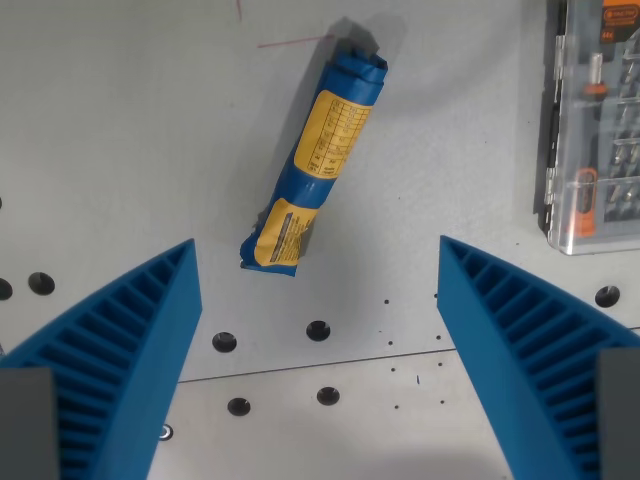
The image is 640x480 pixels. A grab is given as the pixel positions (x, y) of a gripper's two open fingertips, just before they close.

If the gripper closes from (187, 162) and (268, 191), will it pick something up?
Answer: No

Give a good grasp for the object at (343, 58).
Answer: [[270, 149], [349, 180]]

